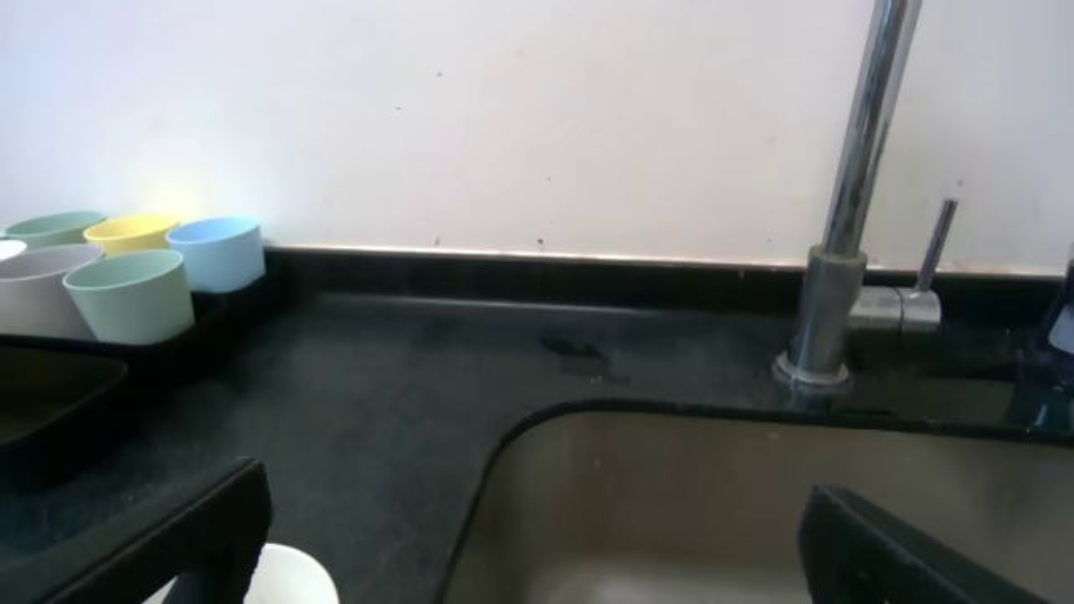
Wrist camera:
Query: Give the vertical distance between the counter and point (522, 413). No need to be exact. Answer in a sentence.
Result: It's 0.00 meters up.
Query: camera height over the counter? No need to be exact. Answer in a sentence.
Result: The camera is at 0.23 meters.
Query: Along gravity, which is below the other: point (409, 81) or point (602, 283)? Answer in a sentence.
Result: Point (602, 283) is lower.
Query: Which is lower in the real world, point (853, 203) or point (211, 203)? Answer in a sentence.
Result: Point (211, 203) is lower.
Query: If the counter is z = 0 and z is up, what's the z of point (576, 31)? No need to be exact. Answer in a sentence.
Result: It's 0.23 meters up.
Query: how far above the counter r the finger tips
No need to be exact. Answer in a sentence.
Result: The tips are 0.16 meters up.
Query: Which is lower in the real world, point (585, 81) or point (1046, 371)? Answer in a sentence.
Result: It's point (1046, 371).
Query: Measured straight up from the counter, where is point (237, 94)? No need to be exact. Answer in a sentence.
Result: Its height is 0.19 meters.
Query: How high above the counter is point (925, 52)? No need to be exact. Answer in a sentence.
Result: Its height is 0.21 meters.
